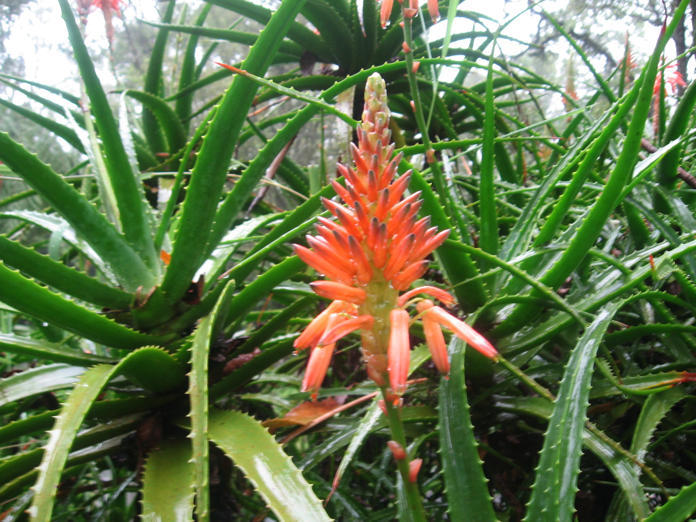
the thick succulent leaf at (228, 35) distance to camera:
643 mm
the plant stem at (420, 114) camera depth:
313 mm
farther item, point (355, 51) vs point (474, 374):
point (355, 51)
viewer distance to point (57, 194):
389 mm
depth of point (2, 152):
355 mm
